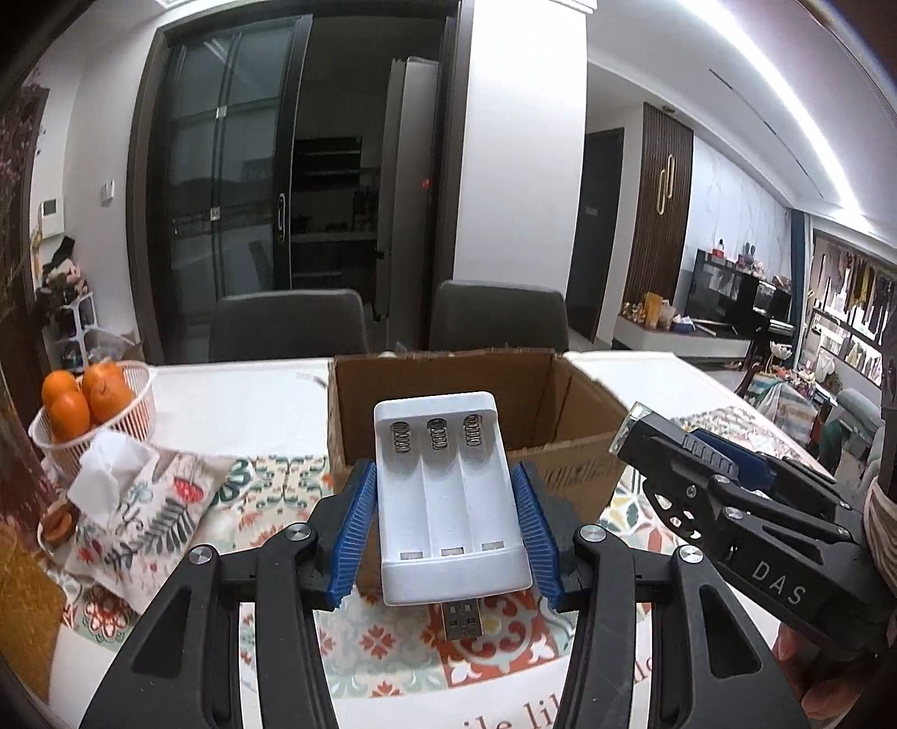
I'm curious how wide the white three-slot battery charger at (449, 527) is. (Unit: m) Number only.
0.046
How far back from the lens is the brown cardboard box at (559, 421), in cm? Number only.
35.6
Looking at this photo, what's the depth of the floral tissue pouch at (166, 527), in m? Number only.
0.216
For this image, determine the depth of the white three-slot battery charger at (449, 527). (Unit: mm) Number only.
106
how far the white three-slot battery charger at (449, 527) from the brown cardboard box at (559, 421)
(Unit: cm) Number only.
27.8
